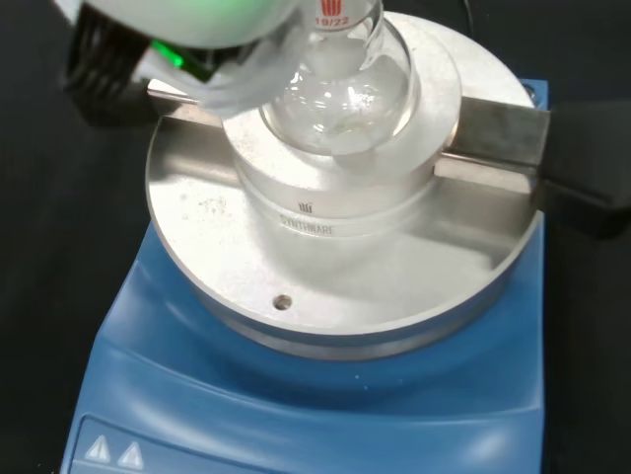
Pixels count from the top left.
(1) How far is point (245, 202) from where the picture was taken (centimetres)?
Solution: 21.1cm
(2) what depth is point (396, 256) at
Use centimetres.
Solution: 19.7cm
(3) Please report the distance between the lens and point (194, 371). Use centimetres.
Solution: 21.6cm
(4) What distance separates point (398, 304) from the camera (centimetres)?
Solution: 18.9cm
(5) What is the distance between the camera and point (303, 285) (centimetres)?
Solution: 19.4cm
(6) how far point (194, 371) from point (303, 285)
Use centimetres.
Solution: 5.6cm
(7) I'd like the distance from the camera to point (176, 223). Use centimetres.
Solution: 20.8cm
